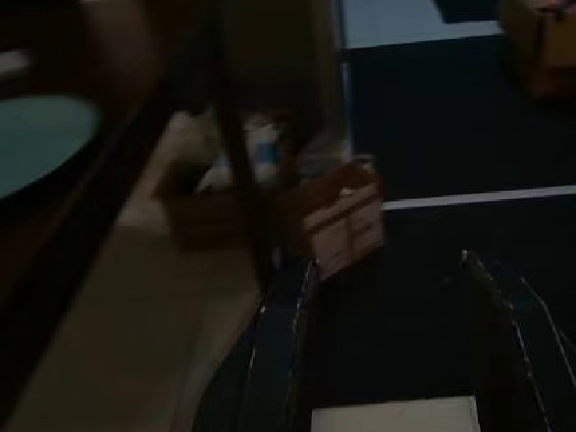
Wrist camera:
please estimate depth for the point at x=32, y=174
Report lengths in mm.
466
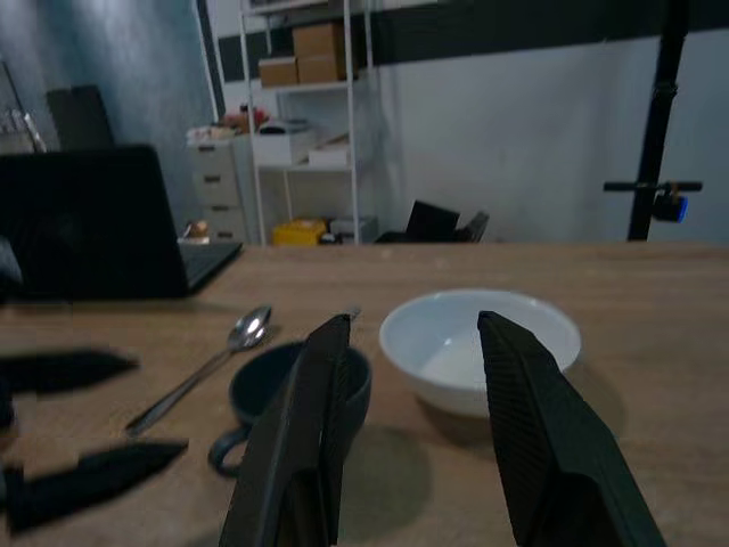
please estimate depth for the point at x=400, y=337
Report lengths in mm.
387
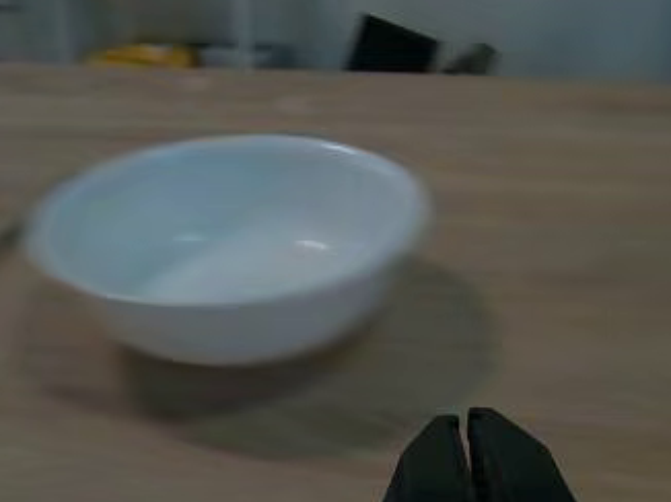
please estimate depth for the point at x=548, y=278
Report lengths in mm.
376
